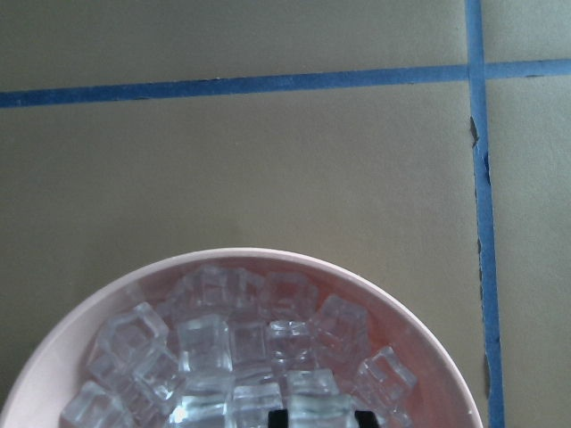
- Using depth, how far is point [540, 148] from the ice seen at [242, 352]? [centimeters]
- 22.5 centimeters.
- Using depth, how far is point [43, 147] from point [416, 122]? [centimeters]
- 23.9 centimeters.
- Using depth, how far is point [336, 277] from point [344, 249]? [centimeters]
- 10.0 centimeters.
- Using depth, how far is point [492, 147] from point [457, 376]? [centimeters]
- 16.1 centimeters.
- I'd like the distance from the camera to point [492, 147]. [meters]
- 0.265 meters.
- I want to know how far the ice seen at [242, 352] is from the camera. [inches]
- 8.1 inches.
